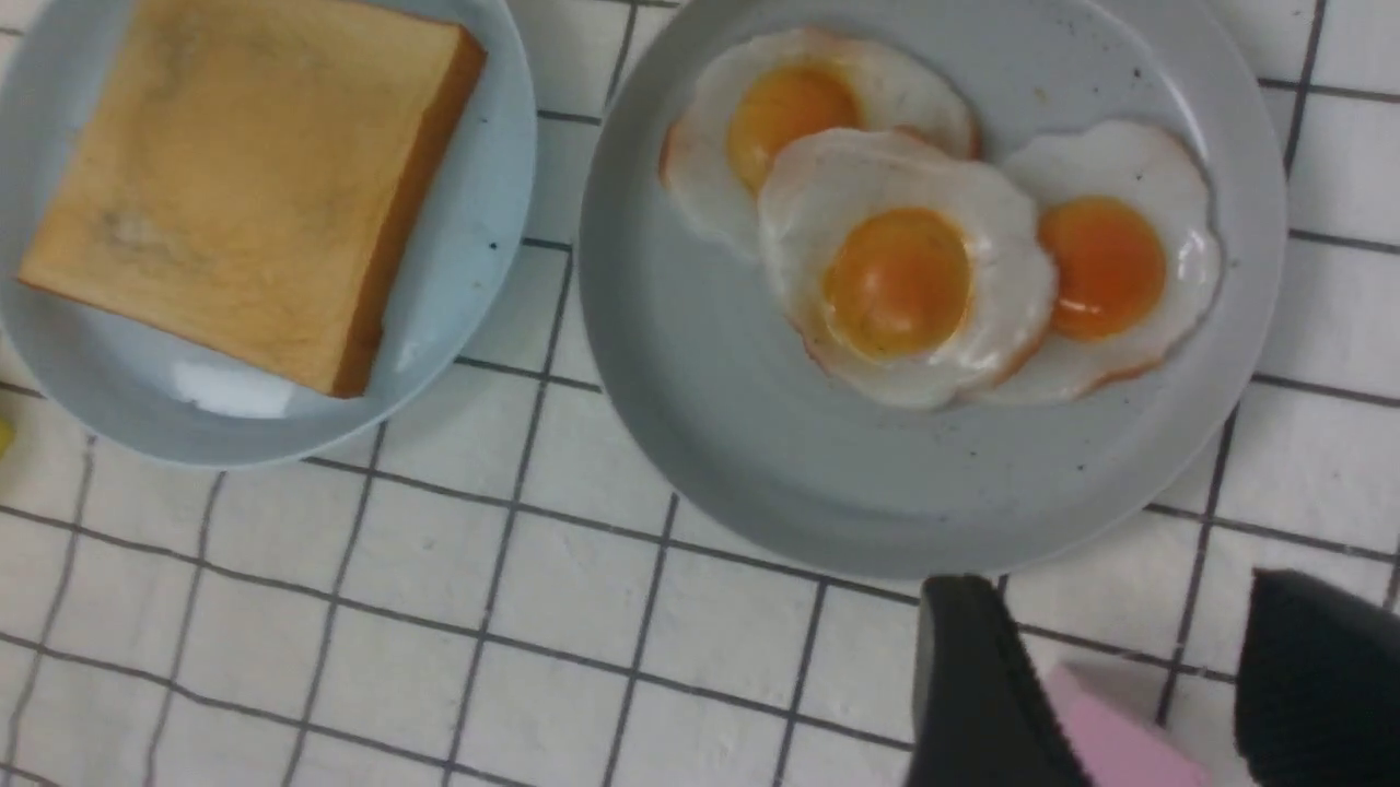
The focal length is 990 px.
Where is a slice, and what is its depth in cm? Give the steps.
Position in the image: (225, 227)
Opposite edges: (98, 103), (415, 218)
Span in pixels = sqrt((415 - 98)^2 + (218 - 103)^2) = 337 px
Actual span: about 11.0 cm
Depth = focal length * actual span / span in pixels = 990 * 11.0 / 337 = 32.3 cm
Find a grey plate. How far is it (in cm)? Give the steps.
Position in the image: (877, 490)
Opposite edges: (581, 288), (1276, 288)
Span in pixels = 1276 - 581 = 695 px
Actual span: about 18.4 cm
Depth = focal length * actual span / span in pixels = 990 * 18.4 / 695 = 26.2 cm
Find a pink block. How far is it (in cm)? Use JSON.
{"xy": [1100, 741], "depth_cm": 23.8}
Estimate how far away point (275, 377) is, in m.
0.31
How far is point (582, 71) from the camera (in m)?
0.31
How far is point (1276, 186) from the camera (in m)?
0.25
